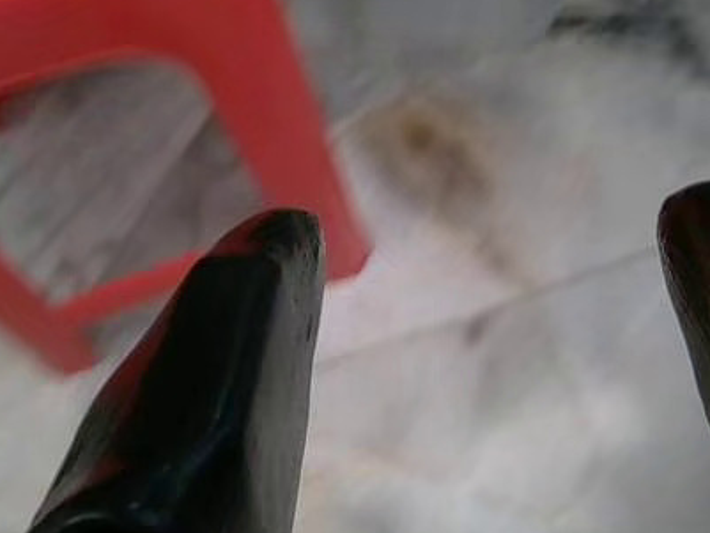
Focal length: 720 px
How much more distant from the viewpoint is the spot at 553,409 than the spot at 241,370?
0.599 metres
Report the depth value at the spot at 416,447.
0.657 metres
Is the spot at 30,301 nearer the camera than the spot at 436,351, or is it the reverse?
the spot at 30,301
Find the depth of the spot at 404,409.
0.669 metres
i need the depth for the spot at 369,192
0.756 metres
